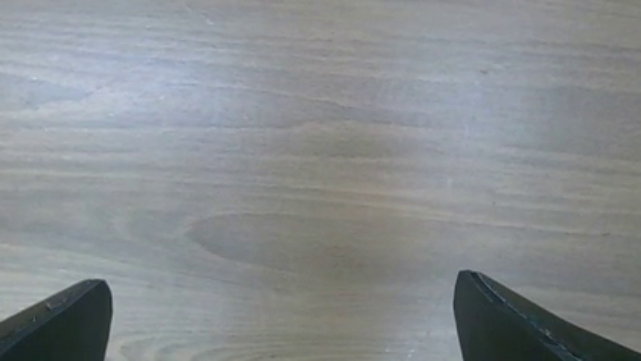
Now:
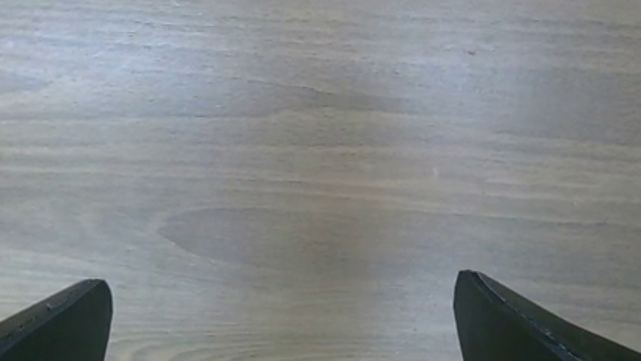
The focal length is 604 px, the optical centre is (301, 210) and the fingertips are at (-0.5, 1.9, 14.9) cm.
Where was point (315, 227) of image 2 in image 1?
[335, 233]
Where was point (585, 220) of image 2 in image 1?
[591, 230]
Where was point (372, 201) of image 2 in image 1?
[388, 209]
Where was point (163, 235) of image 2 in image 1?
[191, 238]
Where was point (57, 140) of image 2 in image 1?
[94, 147]
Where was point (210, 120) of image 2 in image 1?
[238, 130]
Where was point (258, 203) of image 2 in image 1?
[280, 209]
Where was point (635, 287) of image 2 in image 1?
[639, 295]
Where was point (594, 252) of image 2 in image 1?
[599, 261]
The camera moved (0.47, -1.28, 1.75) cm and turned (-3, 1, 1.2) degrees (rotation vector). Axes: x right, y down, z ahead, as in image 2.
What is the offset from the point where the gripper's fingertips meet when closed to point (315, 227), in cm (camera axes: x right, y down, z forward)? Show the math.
Match in image 1: (335, 233)
Lens distortion: small
Corrected for the turn = (335, 233) rotated by (3, -1, -1.2) degrees = (325, 201)
Parallax in y = 201 − 227 = -26 px
Pixels from centre = 201 − 210 = -9 px
Depth = (focal length × move down − pixels from centre × move ahead) / parallax = (604 × (-1.28) − (-9) × 1.75) / (-26) = (-773.12 − (-15.75)) / (-26) = -757.37 / (-26) = 29.1 cm
Right of the camera = (x − centre x) × depth / focal length = (315 − 301) × 29.1 / 604 = 0.7 cm
Down from the camera = (y − centre y) × depth / focal length = (227 − 210) × 29.1 / 604 = 0.8 cm
From the fingertips = (right, down, depth) − fingertips = (0.7, 0.8, 29.1) − (-0.5, 1.9, 14.9) = (1.2, -1.1, 14.2) cm
Would closing now pinch that exact spot? no
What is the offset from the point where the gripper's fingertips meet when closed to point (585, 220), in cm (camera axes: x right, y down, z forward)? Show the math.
Match in image 1: (591, 230)
Lens distortion: small
Corrected for the turn = (591, 230) rotated by (3, -1, -1.2) degrees = (578, 192)
Parallax in y = 192 − 220 = -28 px
Pixels from centre = 192 − 210 = -18 px
Depth = (focal length × move down − pixels from centre × move ahead) / parallax = (604 × (-1.28) − (-18) × 1.75) / (-28) = (-773.12 − (-31.5)) / (-28) = -741.62 / (-28) = 26.5 cm
Right of the camera = (x − centre x) × depth / focal length = (585 − 301) × 26.5 / 604 = 12.5 cm
Down from the camera = (y − centre y) × depth / focal length = (220 − 210) × 26.5 / 604 = 0.4 cm
From the fingertips = (right, down, depth) − fingertips = (12.5, 0.4, 26.5) − (-0.5, 1.9, 14.9) = (13.0, -1.5, 11.6) cm
Would closing now pinch that exact spot? no
